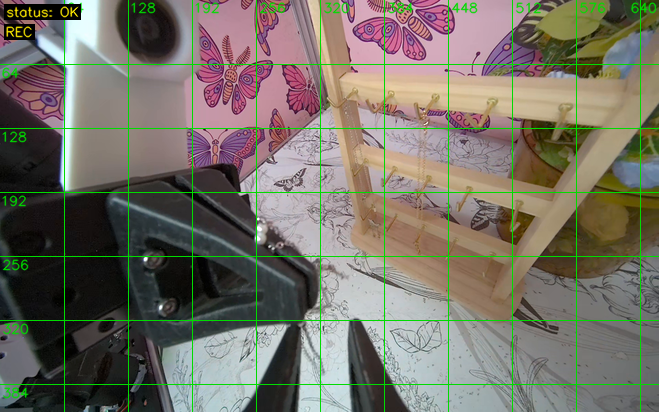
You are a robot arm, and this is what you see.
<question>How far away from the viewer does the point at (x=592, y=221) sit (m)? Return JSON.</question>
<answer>{"value_m": 0.236}</answer>
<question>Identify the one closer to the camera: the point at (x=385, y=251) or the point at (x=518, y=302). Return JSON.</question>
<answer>{"value": "point at (x=518, y=302)"}</answer>
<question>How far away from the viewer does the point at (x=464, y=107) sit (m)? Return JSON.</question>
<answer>{"value_m": 0.181}</answer>
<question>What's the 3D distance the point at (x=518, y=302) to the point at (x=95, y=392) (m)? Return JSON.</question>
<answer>{"value_m": 0.591}</answer>
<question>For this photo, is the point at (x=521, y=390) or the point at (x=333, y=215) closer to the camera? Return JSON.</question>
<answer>{"value": "point at (x=521, y=390)"}</answer>
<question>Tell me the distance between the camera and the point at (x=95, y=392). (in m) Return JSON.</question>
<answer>{"value_m": 0.329}</answer>
